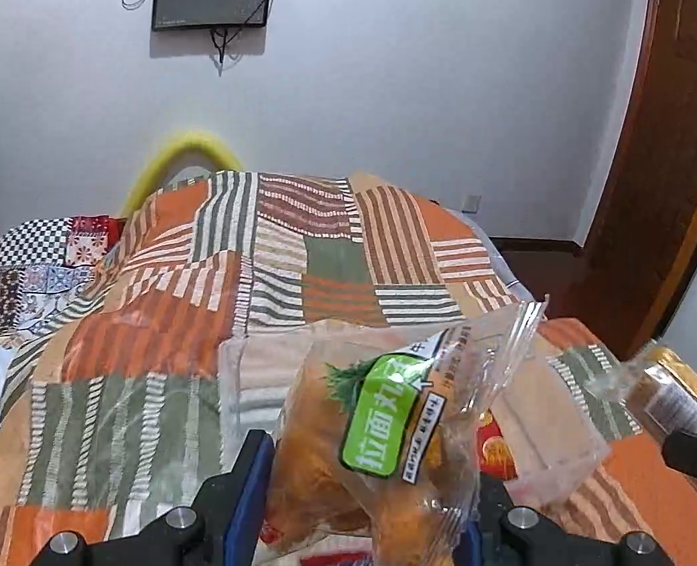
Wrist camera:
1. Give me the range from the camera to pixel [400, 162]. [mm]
The depth is 1728 mm.
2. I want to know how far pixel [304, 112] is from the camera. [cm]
I'd estimate 148.6 cm.
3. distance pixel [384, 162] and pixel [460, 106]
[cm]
Straight line: 42.6 cm.
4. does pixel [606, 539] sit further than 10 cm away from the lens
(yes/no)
yes
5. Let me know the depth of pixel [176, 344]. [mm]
368 mm or so.
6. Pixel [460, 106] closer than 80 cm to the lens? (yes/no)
no
